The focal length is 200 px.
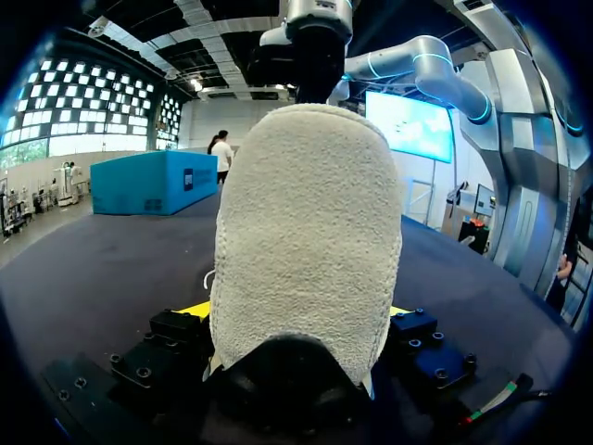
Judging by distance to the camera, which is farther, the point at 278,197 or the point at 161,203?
the point at 161,203

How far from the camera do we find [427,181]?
8.939ft

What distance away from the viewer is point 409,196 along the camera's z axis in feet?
9.872

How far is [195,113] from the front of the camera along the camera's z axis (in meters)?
5.380

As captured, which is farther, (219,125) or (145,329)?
(219,125)

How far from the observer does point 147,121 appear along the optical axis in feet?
13.685

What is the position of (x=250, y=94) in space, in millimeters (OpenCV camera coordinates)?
(-1496, -4521, 5434)

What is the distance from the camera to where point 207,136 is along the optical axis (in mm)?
5685

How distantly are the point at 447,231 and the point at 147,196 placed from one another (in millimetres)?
3186

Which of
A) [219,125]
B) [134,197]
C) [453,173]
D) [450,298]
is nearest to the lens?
[450,298]

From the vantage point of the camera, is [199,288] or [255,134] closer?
[255,134]

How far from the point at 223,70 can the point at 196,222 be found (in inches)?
231.58

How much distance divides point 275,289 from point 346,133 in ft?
0.173

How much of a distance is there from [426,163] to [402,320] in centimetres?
360.6

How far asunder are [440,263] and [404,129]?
2018 millimetres

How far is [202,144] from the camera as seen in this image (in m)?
5.724

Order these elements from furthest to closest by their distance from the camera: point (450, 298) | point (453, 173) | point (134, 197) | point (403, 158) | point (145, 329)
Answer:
point (403, 158) → point (453, 173) → point (134, 197) → point (450, 298) → point (145, 329)

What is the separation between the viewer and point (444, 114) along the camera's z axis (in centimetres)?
140.9

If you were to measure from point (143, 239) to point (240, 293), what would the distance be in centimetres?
27.6

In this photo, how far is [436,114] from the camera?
1.447 meters

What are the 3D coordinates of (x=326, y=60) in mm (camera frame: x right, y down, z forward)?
(34, -177, 151)

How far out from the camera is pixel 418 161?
2.779 meters

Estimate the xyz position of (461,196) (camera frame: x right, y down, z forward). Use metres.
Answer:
(2.539, -0.472, 2.143)
